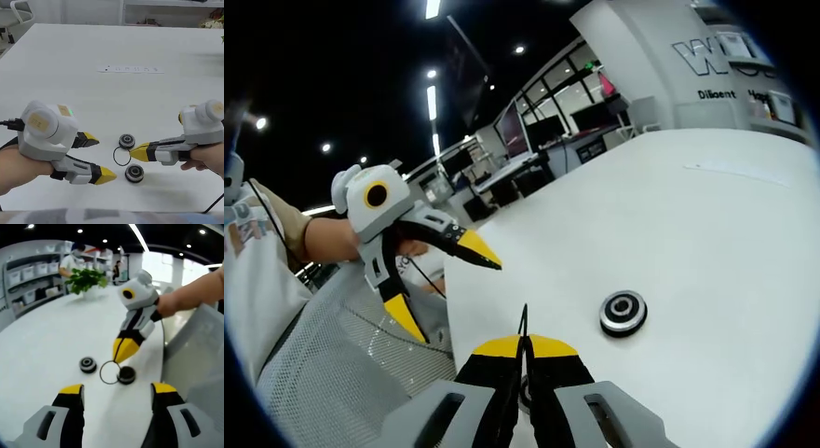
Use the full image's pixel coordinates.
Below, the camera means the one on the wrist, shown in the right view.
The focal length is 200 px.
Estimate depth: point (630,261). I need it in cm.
21.0

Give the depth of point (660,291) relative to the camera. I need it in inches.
6.0

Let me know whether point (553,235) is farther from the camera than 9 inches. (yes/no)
yes

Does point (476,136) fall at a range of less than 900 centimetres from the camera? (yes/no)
yes

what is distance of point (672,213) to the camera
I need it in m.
0.232

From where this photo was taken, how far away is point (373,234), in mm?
163

